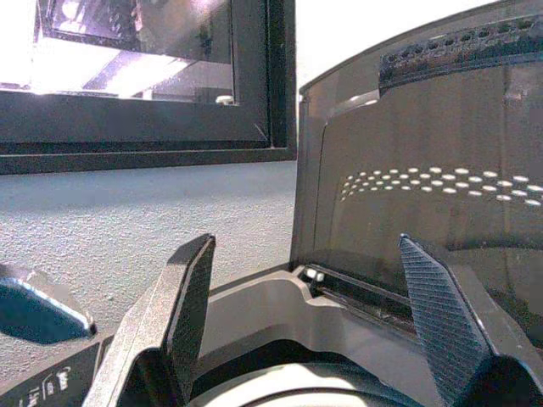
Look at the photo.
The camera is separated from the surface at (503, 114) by 26.3 cm.
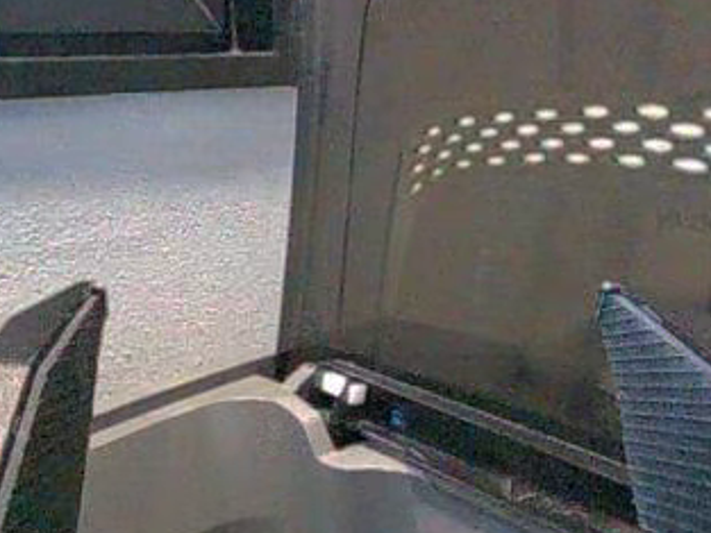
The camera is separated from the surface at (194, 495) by 43.6 cm.
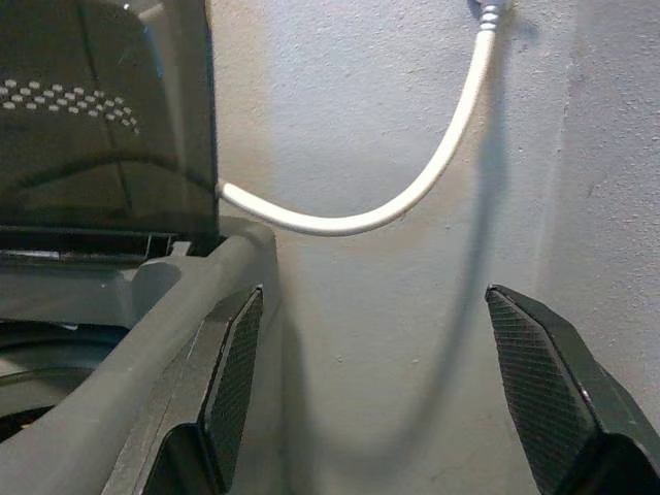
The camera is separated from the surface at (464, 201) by 44.6 cm.
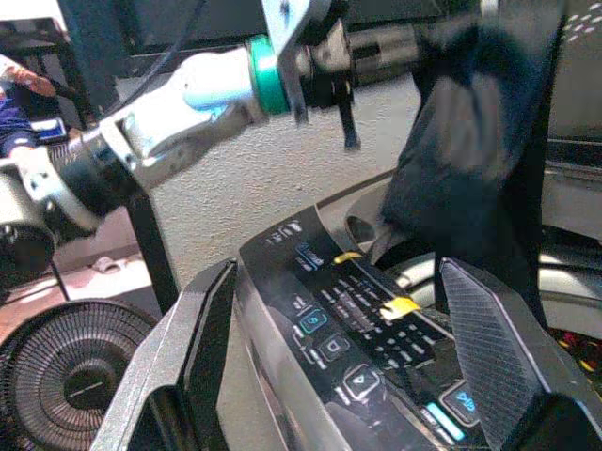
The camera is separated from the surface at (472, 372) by 9.1 cm.
